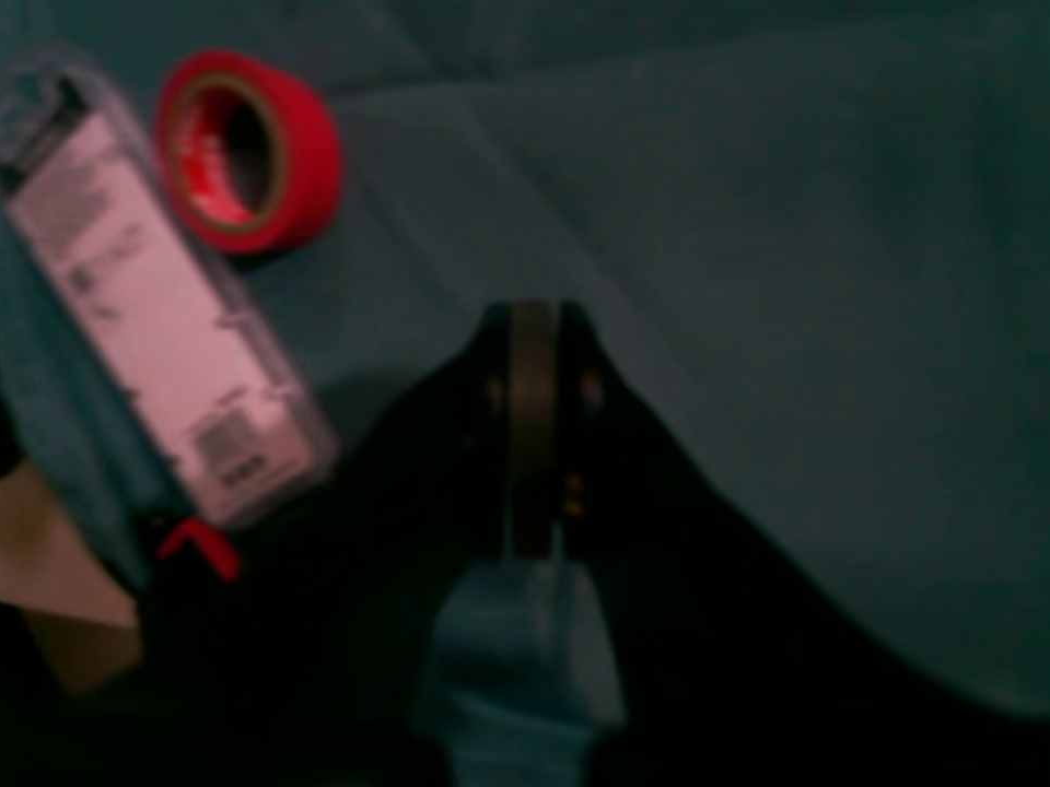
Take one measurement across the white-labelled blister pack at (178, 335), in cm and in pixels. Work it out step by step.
Actual size ≈ 13.1 cm
Opposite edges: (34, 112), (285, 500)
Size in the image = √((285 - 34)² + (500 - 112)²) = 462 px
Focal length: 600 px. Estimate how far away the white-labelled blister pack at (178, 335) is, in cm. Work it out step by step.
Depth = focal length · actual size / size in the image = 600 · 13.1 / 462 = 17.0 cm
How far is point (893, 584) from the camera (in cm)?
12.9
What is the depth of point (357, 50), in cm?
14.5
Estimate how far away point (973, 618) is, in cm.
12.5
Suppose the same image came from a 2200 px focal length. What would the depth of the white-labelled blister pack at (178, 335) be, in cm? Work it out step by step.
Depth = focal length · actual size / size in the image = 2200 · 13.1 / 462 = 62.4 cm
